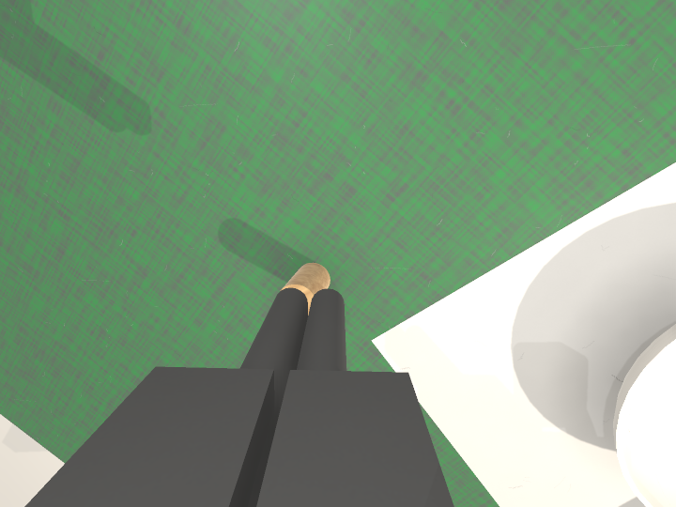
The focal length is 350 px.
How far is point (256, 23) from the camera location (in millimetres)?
203

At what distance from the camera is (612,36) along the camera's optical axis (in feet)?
0.581

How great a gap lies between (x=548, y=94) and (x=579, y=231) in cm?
8.0

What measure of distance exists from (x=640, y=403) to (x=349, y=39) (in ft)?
0.934

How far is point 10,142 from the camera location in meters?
0.253

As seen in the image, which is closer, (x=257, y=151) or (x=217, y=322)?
(x=257, y=151)

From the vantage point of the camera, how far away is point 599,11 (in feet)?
0.575

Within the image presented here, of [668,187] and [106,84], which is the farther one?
[106,84]

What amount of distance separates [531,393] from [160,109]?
31.4 centimetres

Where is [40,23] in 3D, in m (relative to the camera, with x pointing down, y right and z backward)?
(-0.149, -0.193, -0.225)

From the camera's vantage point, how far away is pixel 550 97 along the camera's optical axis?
0.189 m

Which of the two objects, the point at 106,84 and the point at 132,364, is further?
the point at 132,364

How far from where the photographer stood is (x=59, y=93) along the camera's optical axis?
0.774 feet

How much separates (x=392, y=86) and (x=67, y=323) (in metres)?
0.315

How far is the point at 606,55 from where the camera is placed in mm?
180

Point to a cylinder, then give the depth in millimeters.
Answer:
(310, 280), 209 millimeters

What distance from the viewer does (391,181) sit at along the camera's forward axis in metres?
0.215

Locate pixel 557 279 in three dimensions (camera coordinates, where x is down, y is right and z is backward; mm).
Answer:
(16, 135, -214)
